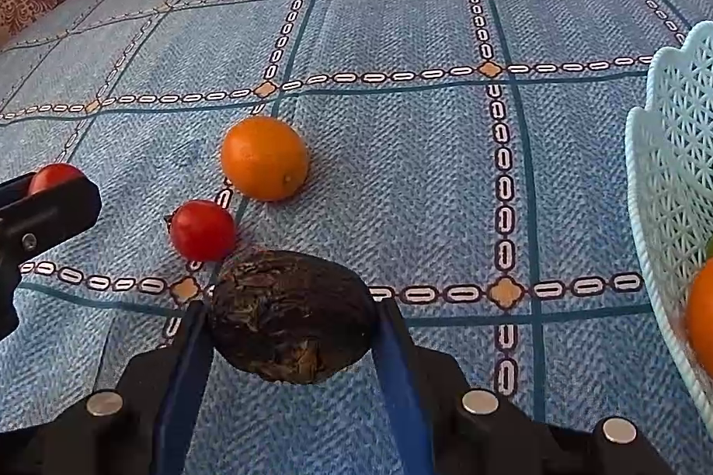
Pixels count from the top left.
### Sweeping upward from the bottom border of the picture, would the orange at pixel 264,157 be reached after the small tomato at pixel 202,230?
Yes.

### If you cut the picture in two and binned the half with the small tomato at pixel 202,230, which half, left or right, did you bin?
Left.

